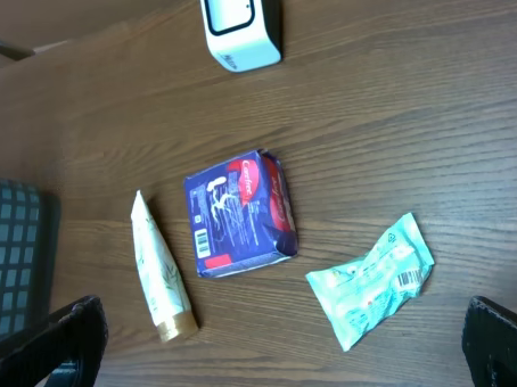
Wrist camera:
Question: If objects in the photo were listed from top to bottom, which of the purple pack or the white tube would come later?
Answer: the white tube

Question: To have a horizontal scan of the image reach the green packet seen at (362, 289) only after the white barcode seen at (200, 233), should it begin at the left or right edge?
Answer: left

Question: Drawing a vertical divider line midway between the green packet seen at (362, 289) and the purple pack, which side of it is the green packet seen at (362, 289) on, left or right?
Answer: right

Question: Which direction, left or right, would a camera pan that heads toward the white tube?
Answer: left

